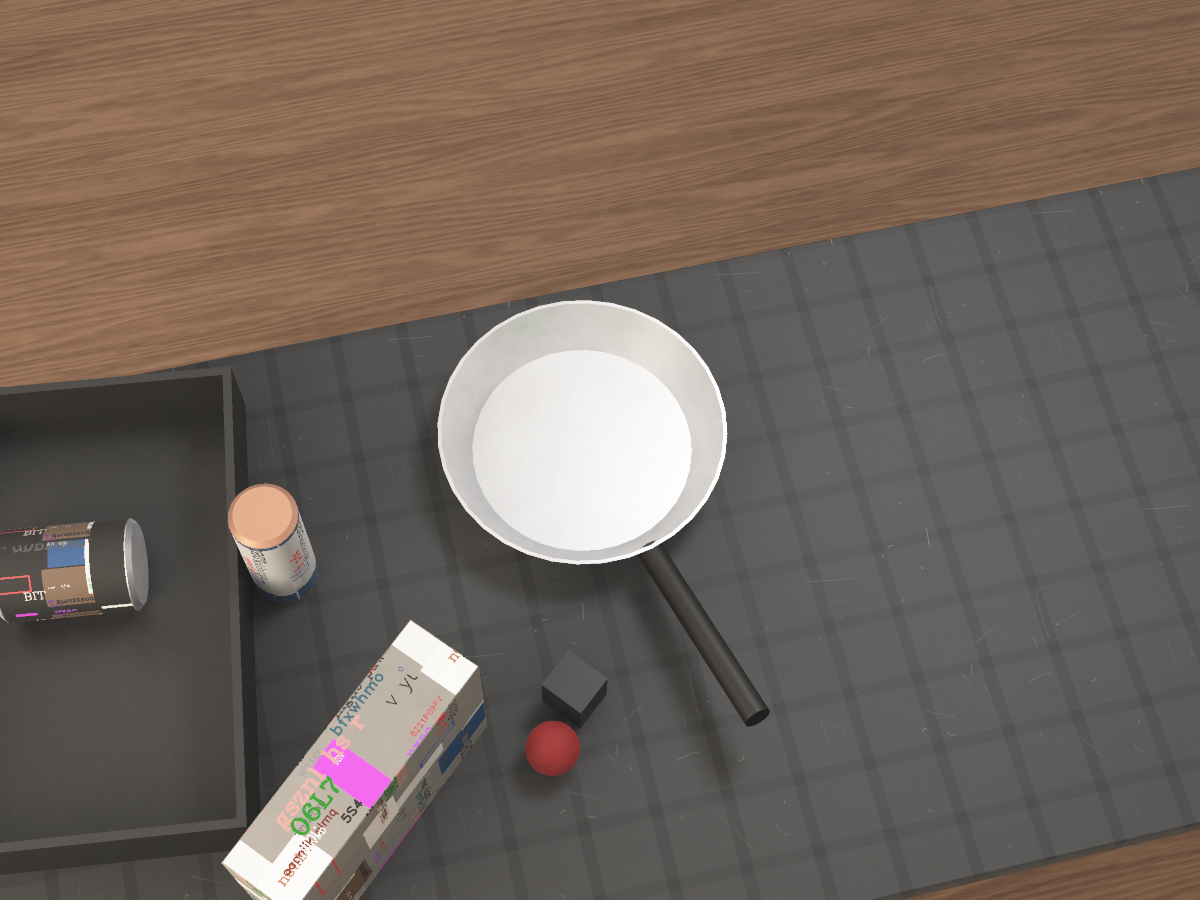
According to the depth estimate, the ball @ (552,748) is 4.7 ft from the camera.
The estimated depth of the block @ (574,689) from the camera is 4.7 ft.
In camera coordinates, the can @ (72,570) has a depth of 4.7 ft.
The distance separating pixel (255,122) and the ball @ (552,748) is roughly 4.5 ft.
